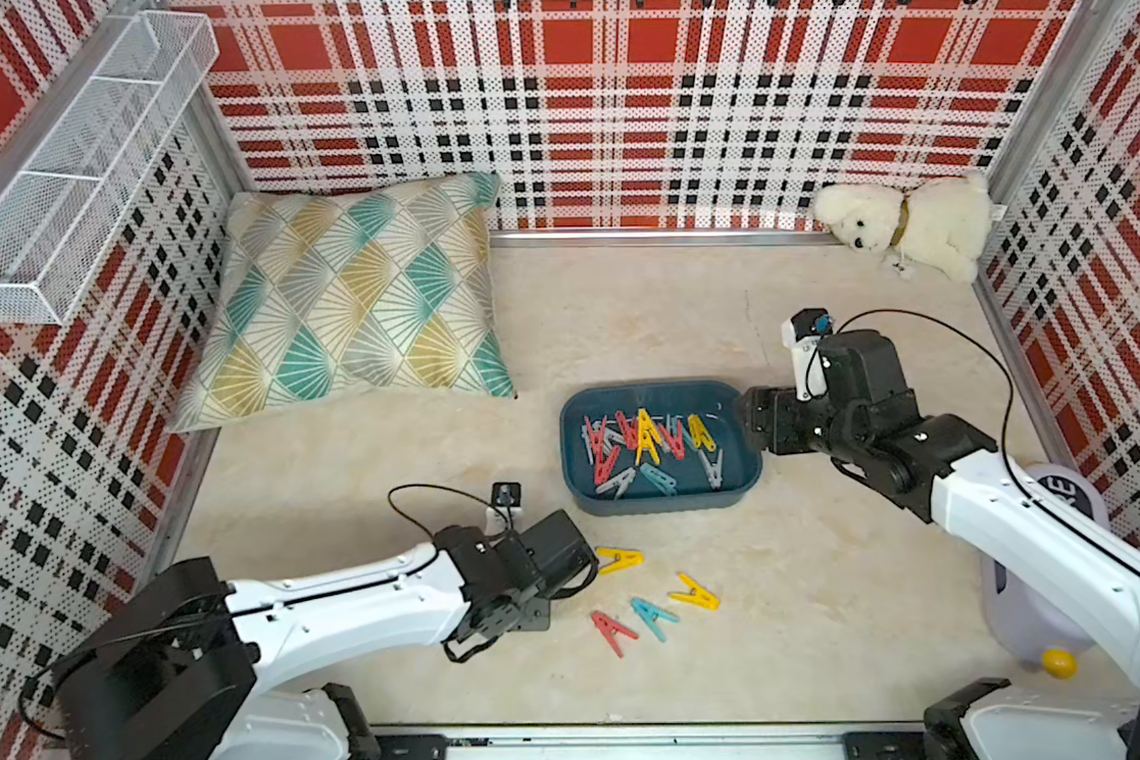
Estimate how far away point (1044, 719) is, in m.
0.56
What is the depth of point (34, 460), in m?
0.77
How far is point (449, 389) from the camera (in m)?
0.95
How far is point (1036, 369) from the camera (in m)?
1.13
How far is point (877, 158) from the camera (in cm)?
118.8
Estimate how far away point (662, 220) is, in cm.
128.2
